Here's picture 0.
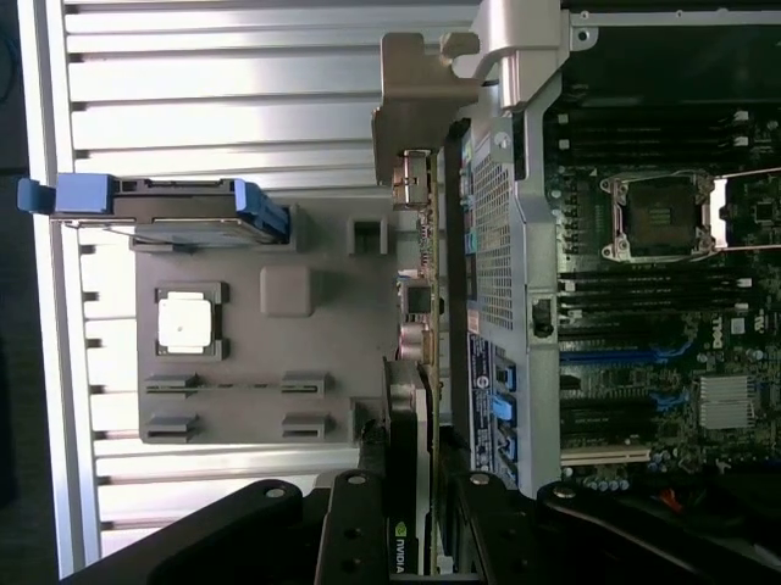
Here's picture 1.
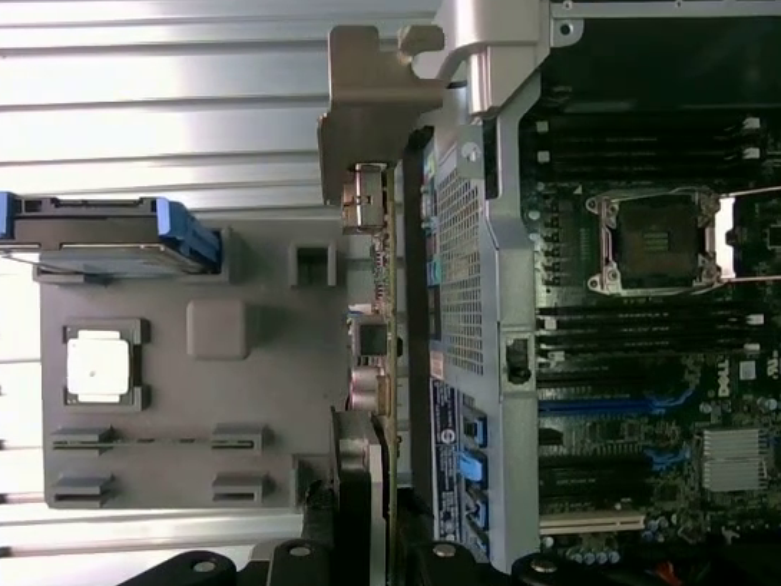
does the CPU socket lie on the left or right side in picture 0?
right
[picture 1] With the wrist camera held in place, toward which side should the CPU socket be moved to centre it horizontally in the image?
left
